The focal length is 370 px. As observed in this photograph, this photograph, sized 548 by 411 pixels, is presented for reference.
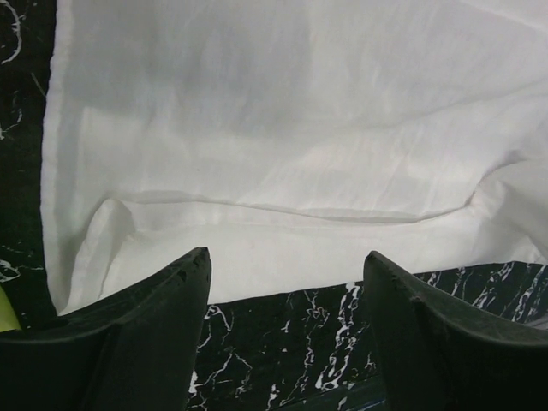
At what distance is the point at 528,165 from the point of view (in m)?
0.392

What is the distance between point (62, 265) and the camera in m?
0.248

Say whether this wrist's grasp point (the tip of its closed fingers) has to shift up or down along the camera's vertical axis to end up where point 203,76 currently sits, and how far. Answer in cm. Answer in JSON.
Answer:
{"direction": "up", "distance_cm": 9.9}

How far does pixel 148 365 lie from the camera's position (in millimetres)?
86

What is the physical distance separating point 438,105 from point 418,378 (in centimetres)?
26.3

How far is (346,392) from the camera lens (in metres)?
0.493

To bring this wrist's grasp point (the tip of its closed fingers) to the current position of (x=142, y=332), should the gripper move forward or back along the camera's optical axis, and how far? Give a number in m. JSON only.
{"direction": "back", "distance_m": 0.067}

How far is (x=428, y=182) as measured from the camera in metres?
0.353

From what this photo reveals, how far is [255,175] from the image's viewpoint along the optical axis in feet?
0.909

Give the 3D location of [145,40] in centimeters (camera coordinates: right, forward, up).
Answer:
(-7.2, 21.0, 9.2)

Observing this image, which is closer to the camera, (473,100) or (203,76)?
(203,76)

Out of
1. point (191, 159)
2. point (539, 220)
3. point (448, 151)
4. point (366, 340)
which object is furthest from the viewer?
point (366, 340)

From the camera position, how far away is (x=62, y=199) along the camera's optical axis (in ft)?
0.755

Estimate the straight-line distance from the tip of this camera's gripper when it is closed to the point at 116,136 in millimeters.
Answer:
140

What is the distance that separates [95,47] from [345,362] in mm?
422

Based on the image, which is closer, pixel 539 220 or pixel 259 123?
pixel 259 123

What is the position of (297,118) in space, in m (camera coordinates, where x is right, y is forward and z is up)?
(0.017, 0.260, 0.061)

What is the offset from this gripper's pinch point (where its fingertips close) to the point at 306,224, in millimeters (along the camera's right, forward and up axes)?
(23, 158, 3)

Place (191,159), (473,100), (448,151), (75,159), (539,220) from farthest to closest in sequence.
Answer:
(539,220), (448,151), (473,100), (191,159), (75,159)

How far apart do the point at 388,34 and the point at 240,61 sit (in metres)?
0.100

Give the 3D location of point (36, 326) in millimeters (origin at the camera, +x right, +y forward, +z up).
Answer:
(-165, 262, -84)

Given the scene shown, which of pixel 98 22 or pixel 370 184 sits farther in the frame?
pixel 370 184

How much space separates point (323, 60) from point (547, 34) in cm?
22.1

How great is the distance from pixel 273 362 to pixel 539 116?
393 mm

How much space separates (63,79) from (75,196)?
70 mm

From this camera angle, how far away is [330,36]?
0.230 metres

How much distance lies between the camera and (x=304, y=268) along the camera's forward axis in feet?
1.062
